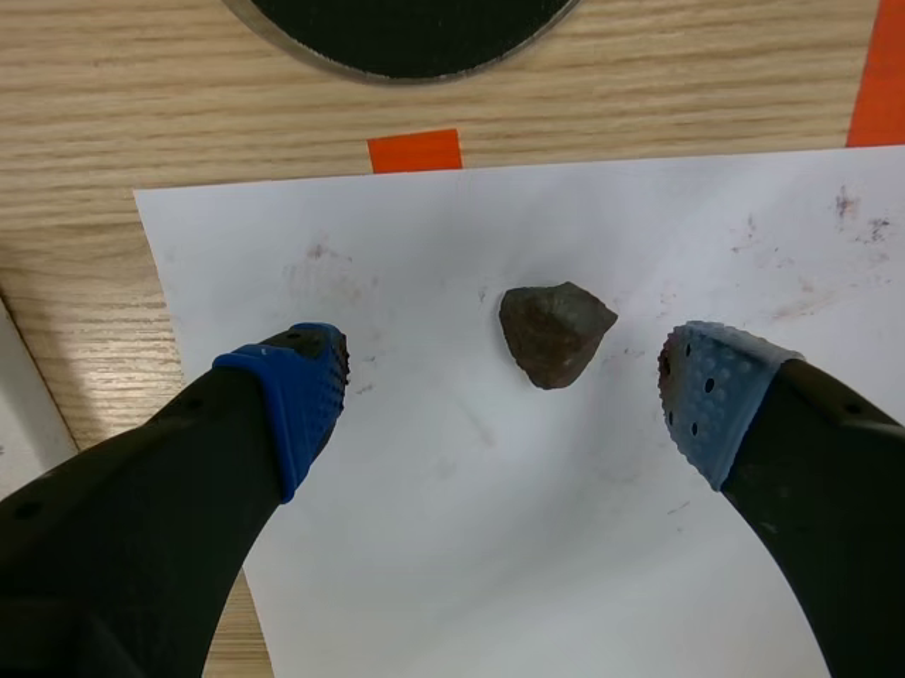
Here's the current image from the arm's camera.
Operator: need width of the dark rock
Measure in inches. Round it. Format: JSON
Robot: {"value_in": 1}
